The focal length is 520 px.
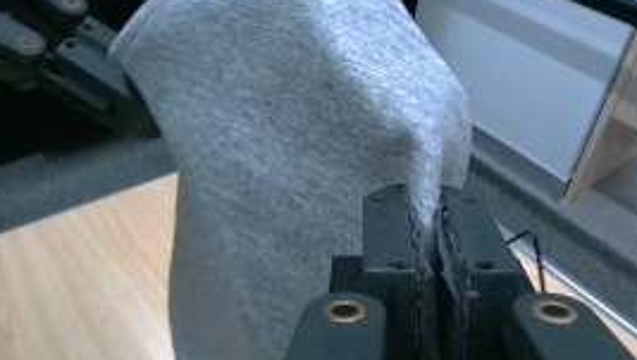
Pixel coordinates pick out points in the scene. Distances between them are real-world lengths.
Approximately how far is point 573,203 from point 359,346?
169.4cm

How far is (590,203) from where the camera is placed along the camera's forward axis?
1554 mm

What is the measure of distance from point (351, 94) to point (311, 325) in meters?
0.064

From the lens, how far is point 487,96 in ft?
5.480

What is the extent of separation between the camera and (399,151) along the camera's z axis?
11.1 centimetres

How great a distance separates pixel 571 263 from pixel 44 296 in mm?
1279

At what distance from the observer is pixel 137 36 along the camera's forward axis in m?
0.168

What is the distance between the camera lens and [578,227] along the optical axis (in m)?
1.469

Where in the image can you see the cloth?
(289, 113)

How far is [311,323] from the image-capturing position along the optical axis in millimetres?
66

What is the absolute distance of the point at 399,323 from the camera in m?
0.076

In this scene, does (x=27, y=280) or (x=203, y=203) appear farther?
(x=27, y=280)

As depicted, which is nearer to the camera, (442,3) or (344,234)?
(344,234)

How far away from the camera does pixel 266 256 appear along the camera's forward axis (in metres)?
0.149

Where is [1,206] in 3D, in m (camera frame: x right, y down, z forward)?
(-0.834, 0.071, 1.467)

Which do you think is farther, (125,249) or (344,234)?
(125,249)

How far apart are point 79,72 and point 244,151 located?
0.230 ft

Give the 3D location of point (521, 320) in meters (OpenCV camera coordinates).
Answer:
(0.026, 0.018, 0.064)
